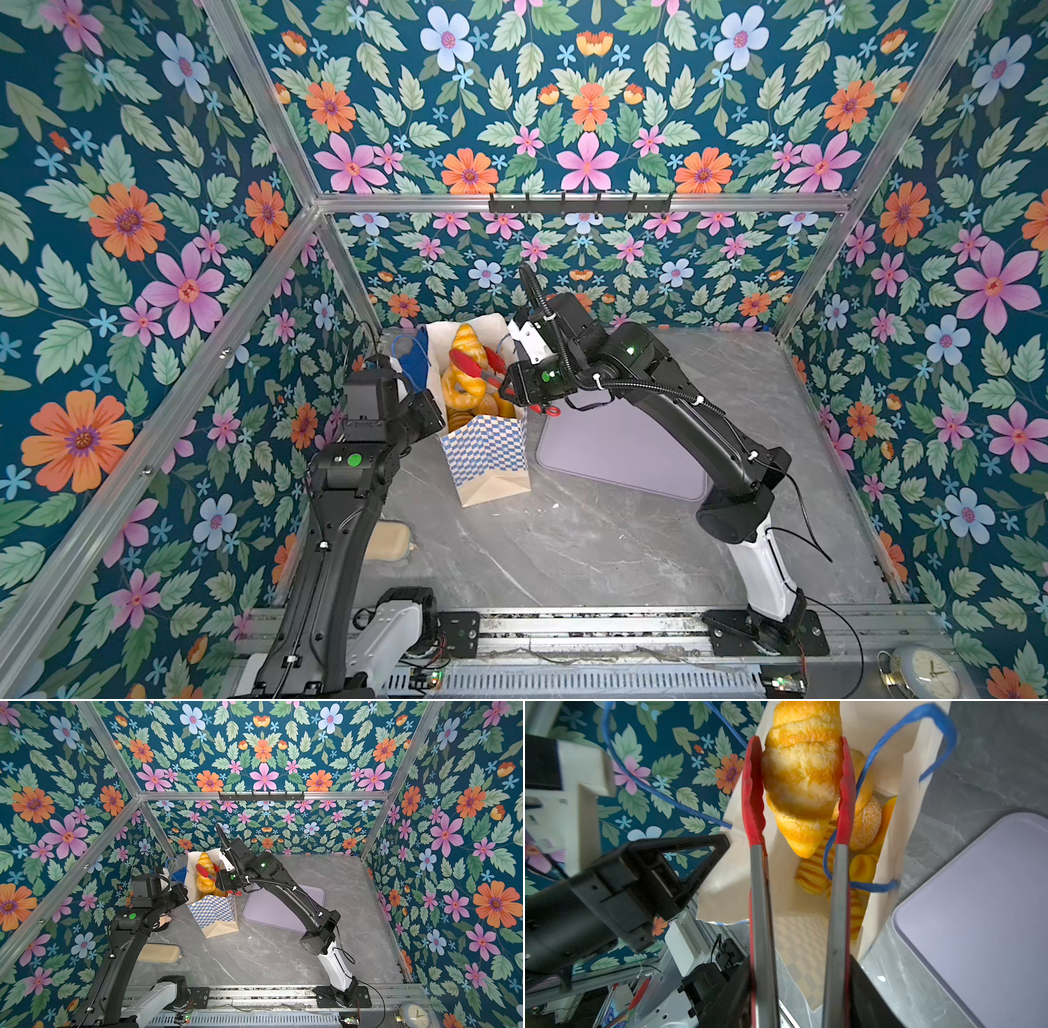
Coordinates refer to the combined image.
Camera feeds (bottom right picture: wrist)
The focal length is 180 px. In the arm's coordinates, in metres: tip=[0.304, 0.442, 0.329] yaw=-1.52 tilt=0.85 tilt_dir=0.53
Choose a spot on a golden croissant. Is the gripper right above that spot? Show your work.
Golden croissant: at (802, 771)
Where the gripper would land: (796, 963)
Offset right in the image ≈ 0.007 m
Offset up in the image ≈ 0.102 m
Image right, in the arm's axes = (cos(yaw), sin(yaw)) = (cos(-1.52), sin(-1.52)) = (0.051, -0.999)
Image up, in the arm's axes = (-sin(yaw), cos(yaw)) = (0.999, 0.051)
Move = offset right * image right + offset up * image up = 0.007 * (0.051, -0.999) + 0.102 * (0.999, 0.051) = (0.102, -0.002) m
New position = tip + move = (0.304, 0.442) + (0.102, -0.002) = (0.406, 0.440) m
Length of the move = sqrt(0.102^2 + (-0.002)^2) = 0.102 m
Lined up (within 0.02 m)? 0.102 >= 0.02, so no
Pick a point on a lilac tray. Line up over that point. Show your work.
Lilac tray: at (977, 913)
Where the gripper would land: (796, 963)
Offset right in the image ≈ 0.165 m
Offset up in the image ≈ 0.020 m
Image right, in the arm's axes = (cos(yaw), sin(yaw)) = (cos(-1.52), sin(-1.52)) = (0.051, -0.999)
Image up, in the arm's axes = (-sin(yaw), cos(yaw)) = (0.999, 0.051)
Move = offset right * image right + offset up * image up = 0.165 * (0.051, -0.999) + 0.020 * (0.999, 0.051) = (0.028, -0.164) m
New position = tip + move = (0.304, 0.442) + (0.028, -0.164) = (0.332, 0.278) m
Length of the move = sqrt(0.028^2 + (-0.164)^2) = 0.166 m
Lined up before moving (within 0.02 m)? 0.166 >= 0.02, so no
